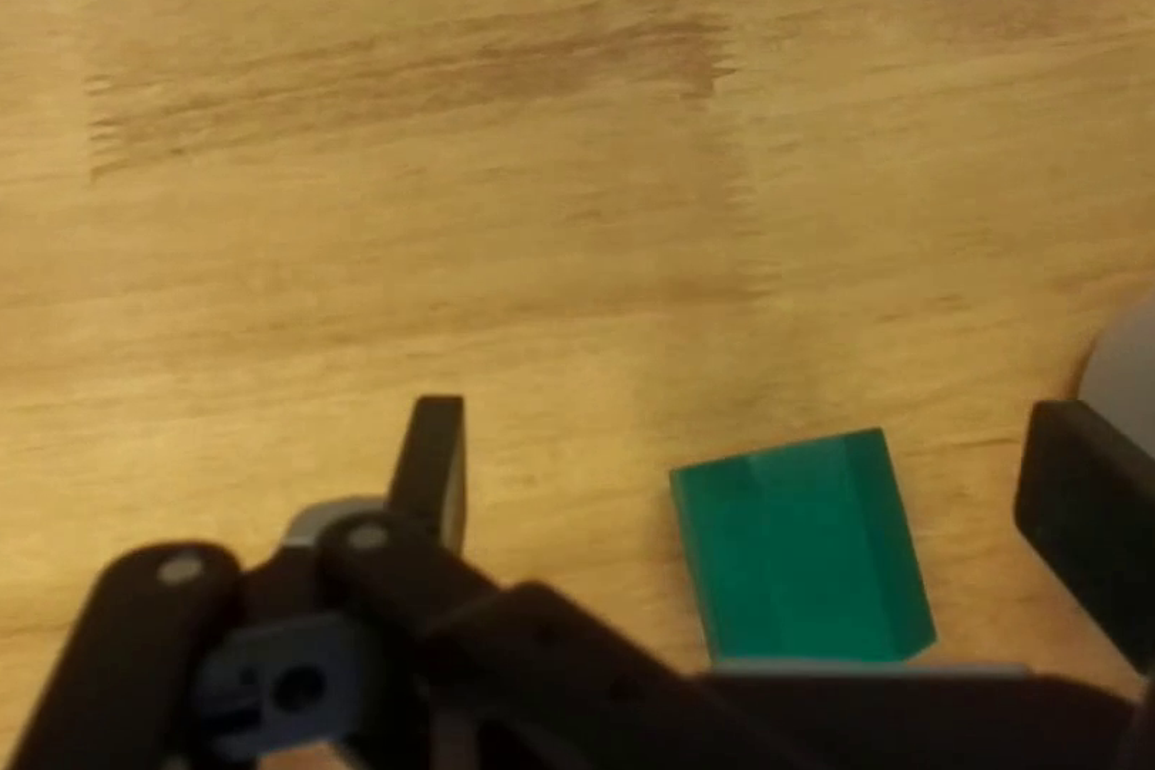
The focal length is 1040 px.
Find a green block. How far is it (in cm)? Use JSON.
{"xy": [799, 548], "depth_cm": 17.2}
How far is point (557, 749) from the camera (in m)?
0.081
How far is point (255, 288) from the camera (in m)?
0.212
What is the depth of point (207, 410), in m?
0.208
